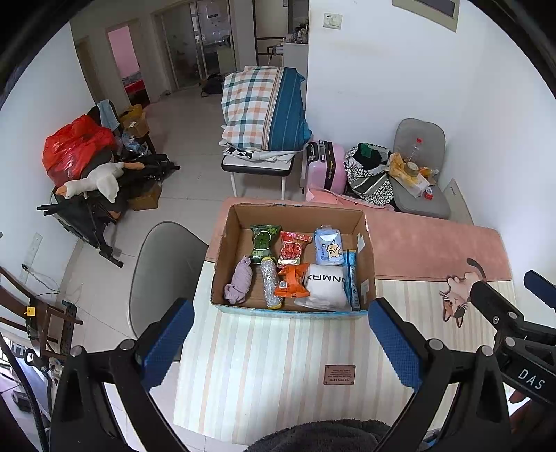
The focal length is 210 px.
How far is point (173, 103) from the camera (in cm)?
295.6
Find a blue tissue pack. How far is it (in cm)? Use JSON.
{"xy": [328, 243], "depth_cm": 54.5}
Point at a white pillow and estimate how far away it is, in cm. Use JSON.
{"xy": [326, 283], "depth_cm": 46.1}
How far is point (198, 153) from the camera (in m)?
2.02
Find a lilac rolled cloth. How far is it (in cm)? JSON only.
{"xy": [239, 282], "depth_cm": 48.0}
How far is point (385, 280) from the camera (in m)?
0.53
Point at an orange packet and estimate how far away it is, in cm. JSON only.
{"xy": [291, 280], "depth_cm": 44.9}
